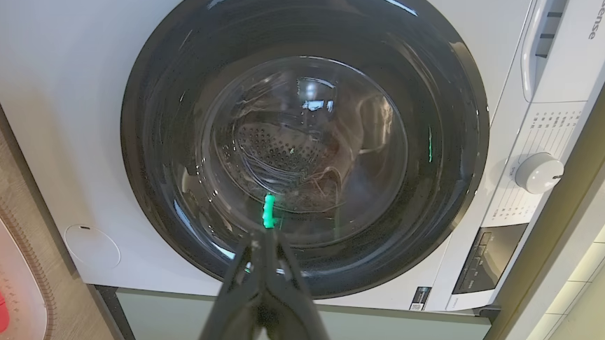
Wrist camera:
I'm wondering whether the round knob is less wide than 0.039 m. -> nope
